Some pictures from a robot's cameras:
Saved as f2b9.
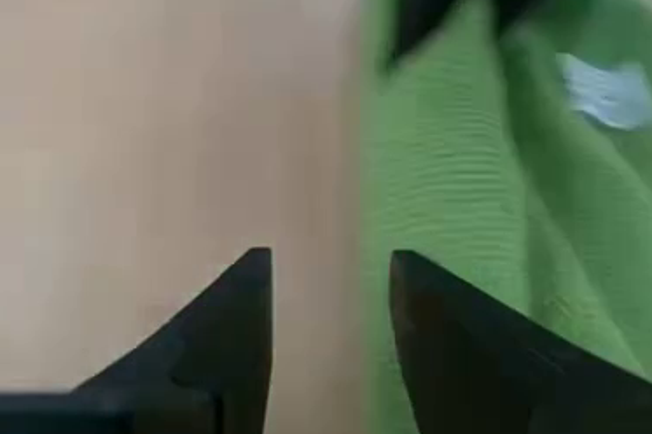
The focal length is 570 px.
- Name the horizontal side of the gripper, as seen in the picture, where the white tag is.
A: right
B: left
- A
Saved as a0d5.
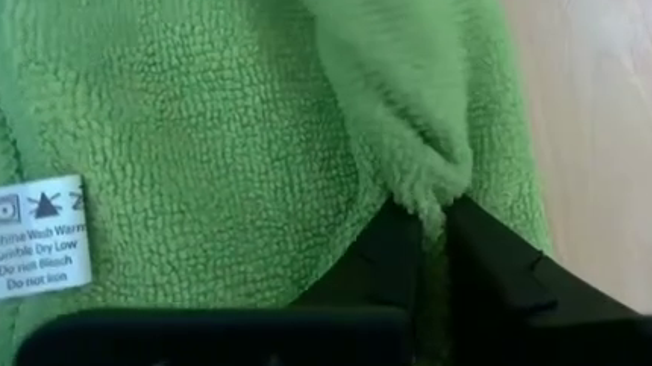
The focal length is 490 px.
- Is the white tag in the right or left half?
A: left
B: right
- A
